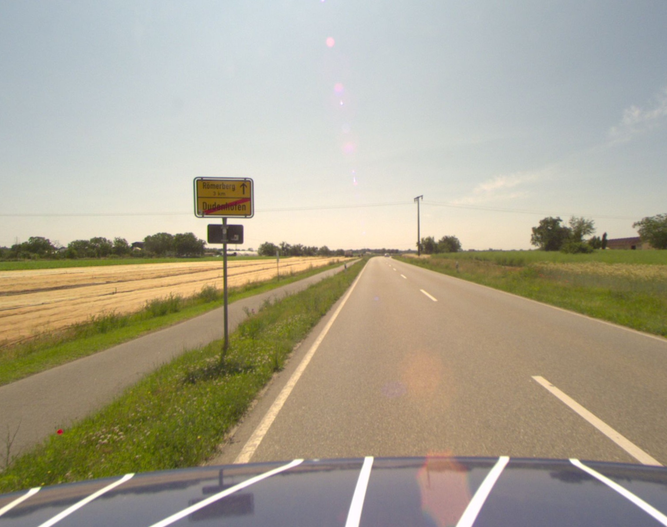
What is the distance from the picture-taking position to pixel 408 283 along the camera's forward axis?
20.7m

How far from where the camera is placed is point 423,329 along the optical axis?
27.8 feet

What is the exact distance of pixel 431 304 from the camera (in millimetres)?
12325

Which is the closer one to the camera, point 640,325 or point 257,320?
point 640,325

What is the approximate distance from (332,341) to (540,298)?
336 inches

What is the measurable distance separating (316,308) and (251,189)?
4.47 metres

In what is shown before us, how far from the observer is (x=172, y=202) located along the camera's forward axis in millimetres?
6669

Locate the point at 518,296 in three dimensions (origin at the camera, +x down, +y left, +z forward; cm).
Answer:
(123, -683, 1410)

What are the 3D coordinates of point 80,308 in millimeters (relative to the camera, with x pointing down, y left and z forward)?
(2165, 12149, 20765)

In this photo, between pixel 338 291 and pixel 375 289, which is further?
pixel 375 289

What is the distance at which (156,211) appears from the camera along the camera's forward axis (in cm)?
659

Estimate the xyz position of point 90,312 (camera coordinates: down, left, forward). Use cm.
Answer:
(217, 1080, 1913)

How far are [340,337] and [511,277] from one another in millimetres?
15157

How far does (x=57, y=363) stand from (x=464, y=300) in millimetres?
10988

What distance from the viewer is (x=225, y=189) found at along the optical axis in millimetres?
7014

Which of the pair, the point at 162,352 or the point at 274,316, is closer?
the point at 162,352

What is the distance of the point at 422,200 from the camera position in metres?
69.6

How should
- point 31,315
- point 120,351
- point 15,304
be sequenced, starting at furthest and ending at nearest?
point 15,304, point 31,315, point 120,351

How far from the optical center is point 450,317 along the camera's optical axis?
9712 millimetres

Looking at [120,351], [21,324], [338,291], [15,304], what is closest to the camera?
[120,351]

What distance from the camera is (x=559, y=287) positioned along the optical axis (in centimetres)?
1542

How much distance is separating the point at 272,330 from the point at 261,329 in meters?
0.40

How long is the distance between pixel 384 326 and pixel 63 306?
65.6 ft
